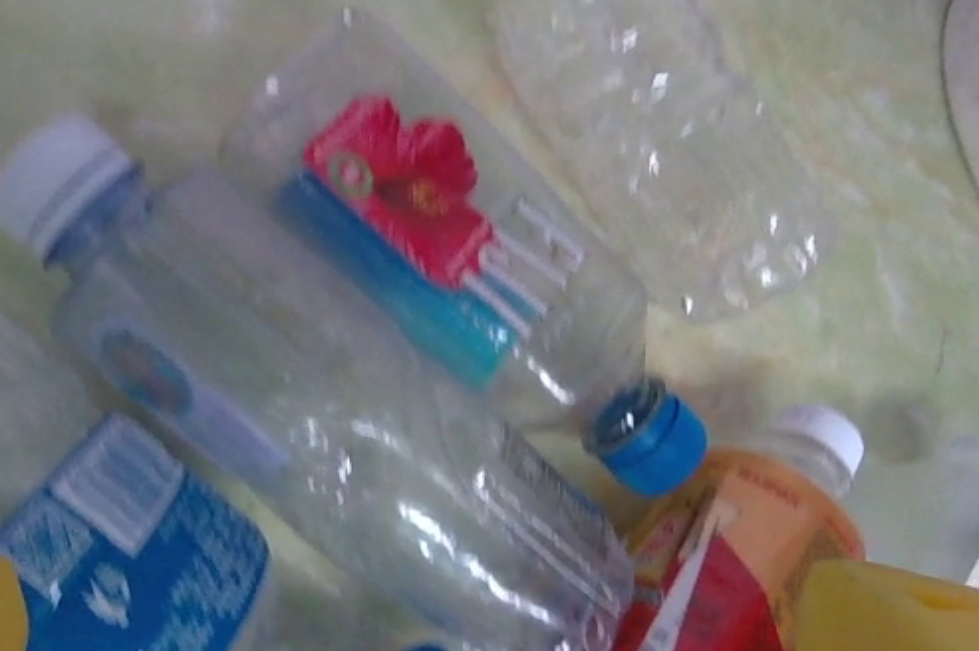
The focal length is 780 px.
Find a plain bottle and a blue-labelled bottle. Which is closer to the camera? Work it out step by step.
Plain bottle: at (674, 153), depth ≈ 24.1 cm
Blue-labelled bottle: at (203, 308), depth ≈ 16.9 cm
Comparison: 16.9 < 24.1
Closer to the camera: blue-labelled bottle
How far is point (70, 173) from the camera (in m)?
0.170
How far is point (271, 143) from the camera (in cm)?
19.7
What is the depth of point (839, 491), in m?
0.244
